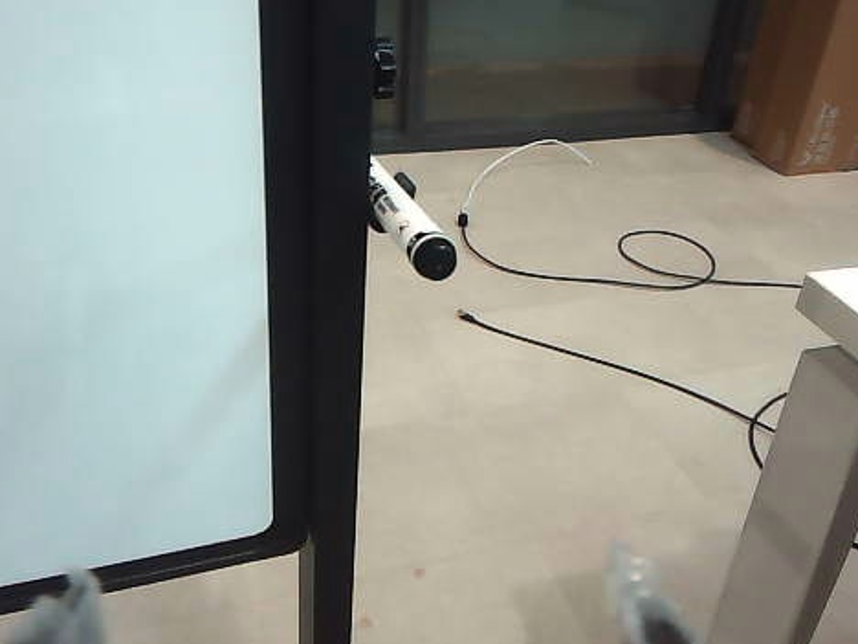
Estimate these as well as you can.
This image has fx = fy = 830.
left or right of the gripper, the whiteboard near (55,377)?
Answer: Left
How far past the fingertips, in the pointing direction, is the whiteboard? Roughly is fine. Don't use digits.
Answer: Eighteen centimetres
